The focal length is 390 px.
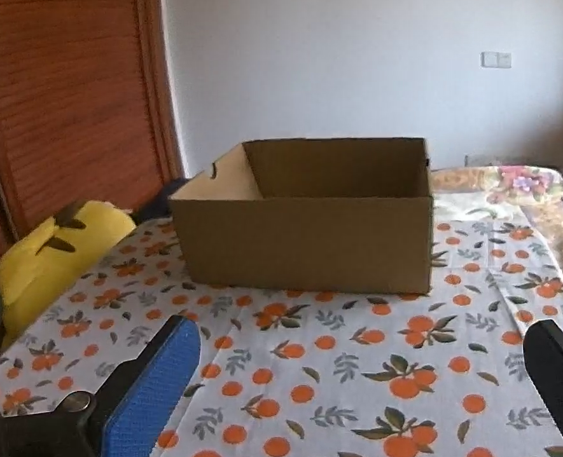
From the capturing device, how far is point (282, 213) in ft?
1.357

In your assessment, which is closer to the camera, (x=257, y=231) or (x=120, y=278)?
(x=257, y=231)

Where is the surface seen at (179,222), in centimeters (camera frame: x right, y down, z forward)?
(-12.4, -0.7, 46.4)

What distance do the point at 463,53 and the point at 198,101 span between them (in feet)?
5.198

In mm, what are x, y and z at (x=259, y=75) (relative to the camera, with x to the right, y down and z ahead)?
(-149, -875, 2152)

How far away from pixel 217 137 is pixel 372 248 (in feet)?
7.049

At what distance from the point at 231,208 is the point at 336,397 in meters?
0.224

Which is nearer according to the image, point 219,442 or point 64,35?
point 219,442

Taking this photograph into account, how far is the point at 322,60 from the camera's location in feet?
6.610

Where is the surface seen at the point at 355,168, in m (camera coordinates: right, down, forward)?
(0.114, -0.094, 0.602)

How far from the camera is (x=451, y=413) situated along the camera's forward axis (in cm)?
27.4

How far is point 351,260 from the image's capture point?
1.381 ft

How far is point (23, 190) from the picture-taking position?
0.811 m

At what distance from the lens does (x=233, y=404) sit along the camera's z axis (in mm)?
326

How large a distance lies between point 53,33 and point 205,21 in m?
1.450

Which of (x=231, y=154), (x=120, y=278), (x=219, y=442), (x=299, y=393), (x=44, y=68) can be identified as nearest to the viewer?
(x=219, y=442)

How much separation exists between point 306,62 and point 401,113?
1.978 feet

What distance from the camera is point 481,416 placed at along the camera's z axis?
10.33 inches

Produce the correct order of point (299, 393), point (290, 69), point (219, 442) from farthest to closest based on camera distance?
point (290, 69)
point (299, 393)
point (219, 442)

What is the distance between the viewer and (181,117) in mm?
2416

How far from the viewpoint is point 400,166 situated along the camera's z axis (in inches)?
22.73

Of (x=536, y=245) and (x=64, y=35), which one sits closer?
(x=536, y=245)

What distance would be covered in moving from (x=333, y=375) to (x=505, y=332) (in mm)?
178
